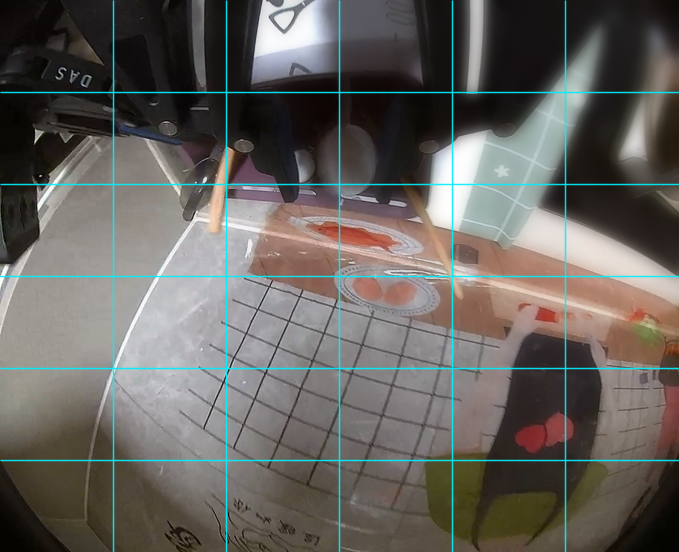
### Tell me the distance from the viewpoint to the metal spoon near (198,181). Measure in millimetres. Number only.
187

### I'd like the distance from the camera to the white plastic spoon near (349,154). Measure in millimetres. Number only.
137

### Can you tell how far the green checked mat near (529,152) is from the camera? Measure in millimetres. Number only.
166

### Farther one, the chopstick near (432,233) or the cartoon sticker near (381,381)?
cartoon sticker

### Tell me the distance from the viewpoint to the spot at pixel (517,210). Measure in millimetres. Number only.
217

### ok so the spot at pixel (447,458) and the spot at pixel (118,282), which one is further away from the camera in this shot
spot at pixel (118,282)

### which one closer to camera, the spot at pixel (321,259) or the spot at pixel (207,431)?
spot at pixel (207,431)

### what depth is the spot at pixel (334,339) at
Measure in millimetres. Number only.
254

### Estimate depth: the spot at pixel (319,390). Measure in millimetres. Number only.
228

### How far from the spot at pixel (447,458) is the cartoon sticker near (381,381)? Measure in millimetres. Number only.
104

